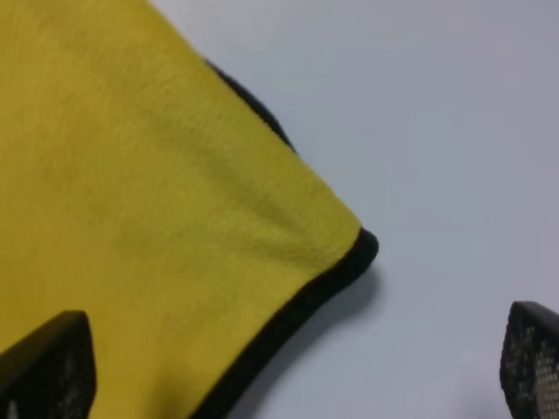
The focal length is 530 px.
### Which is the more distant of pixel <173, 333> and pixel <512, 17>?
pixel <512, 17>

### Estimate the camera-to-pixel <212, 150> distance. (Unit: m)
0.178

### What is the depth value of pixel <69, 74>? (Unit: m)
0.183

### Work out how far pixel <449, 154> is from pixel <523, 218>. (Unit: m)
0.040

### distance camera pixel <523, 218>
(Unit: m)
0.218

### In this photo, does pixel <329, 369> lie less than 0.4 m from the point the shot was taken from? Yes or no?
yes

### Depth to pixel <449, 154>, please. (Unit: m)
0.215

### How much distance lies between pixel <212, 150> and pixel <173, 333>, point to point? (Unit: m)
0.063

